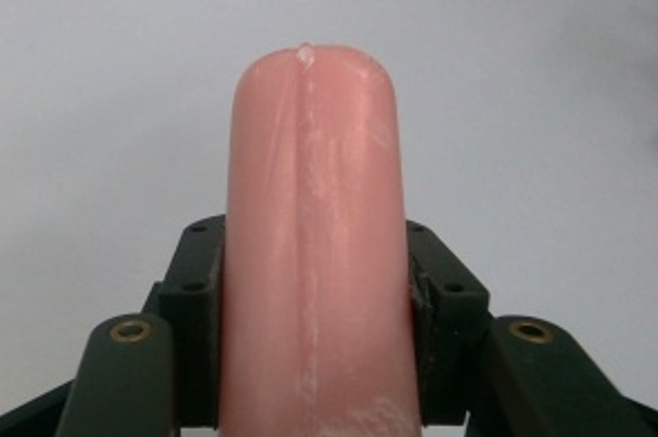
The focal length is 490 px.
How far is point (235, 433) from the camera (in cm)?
7.8
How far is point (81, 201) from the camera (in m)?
0.202
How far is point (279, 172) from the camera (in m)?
0.087
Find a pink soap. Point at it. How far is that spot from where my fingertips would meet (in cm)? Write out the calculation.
Where the fingertips would meet: at (293, 246), depth: about 10.8 cm
Pink soap: at (320, 409), depth: about 7.5 cm
Ahead = object depth - fingertip depth = 7.5 - 10.8 = -3.3 cm
Right of the fingertips: about 0.3 cm
Down from the fingertips: about 2.7 cm
Total distance = sqrt(ahead^2 + right^2 + down^2) = sqrt((-3.3)^2 + 0.3^2 + 2.7^2) = 4.3 cm
